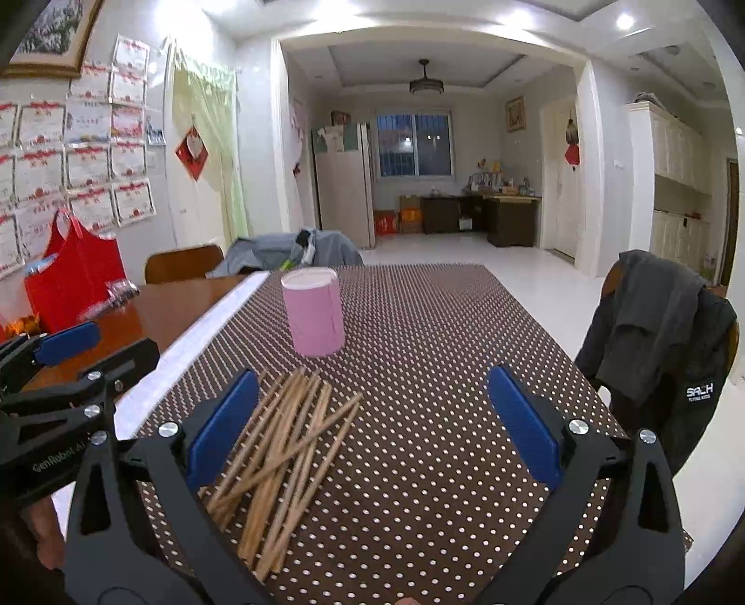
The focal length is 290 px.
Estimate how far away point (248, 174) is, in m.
2.34
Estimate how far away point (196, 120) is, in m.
1.61
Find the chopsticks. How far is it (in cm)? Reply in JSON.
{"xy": [284, 456], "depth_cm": 24.1}
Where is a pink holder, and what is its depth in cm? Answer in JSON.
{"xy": [314, 317], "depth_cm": 38.8}
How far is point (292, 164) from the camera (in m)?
2.66
